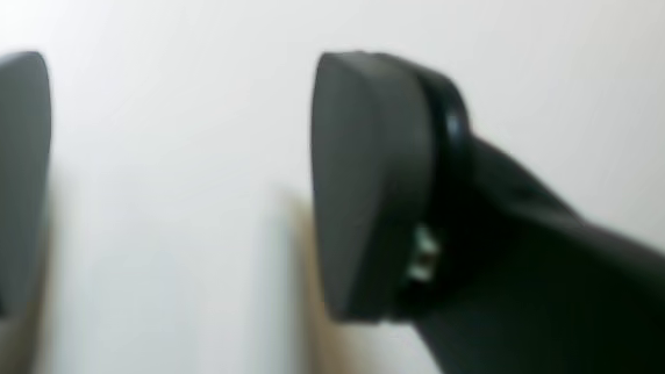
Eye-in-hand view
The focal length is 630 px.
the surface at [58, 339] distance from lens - 13.4 centimetres.
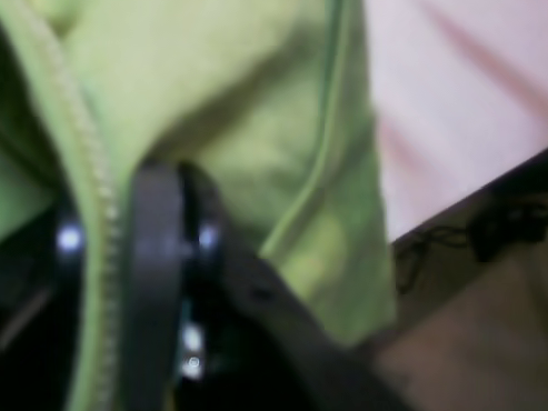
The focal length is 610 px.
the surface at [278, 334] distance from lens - 7.8 centimetres.
